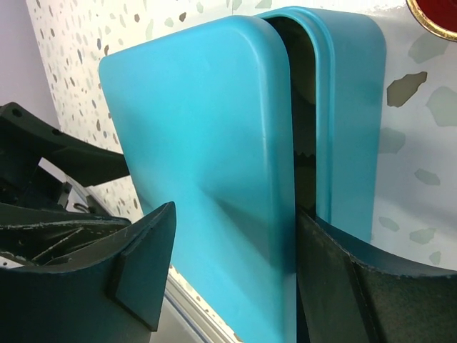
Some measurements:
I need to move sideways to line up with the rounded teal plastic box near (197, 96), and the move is 1.6 cm left.
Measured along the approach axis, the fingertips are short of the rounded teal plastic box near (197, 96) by 3.3 cm.
